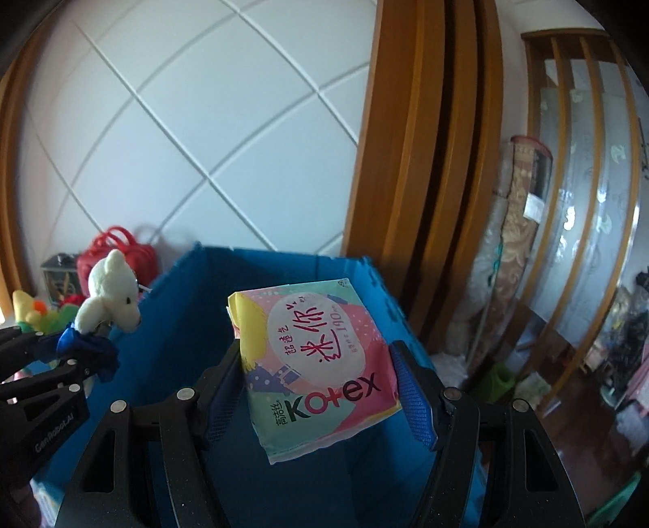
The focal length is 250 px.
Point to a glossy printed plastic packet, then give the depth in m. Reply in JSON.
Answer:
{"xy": [316, 366], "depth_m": 0.097}

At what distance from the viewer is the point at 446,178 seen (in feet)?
2.107

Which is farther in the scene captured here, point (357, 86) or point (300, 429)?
point (357, 86)

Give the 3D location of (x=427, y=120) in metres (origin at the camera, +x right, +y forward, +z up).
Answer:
(0.298, 0.552, 0.430)

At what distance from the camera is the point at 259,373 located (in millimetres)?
94

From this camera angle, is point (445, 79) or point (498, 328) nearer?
point (445, 79)

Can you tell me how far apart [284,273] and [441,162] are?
1.865 feet

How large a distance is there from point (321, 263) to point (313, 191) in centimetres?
28.3

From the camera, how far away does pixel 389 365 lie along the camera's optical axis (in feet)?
0.342

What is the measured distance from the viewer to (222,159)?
0.642 meters

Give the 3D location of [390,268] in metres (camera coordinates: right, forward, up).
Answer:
(0.219, 0.749, 0.025)

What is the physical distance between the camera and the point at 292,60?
54.1 centimetres

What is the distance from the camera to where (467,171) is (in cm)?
67.4

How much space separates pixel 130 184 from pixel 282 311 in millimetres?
805

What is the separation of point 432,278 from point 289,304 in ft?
2.569

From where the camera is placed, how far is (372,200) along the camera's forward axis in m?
0.683

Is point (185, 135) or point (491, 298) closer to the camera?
point (185, 135)

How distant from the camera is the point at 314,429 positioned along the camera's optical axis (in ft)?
0.277
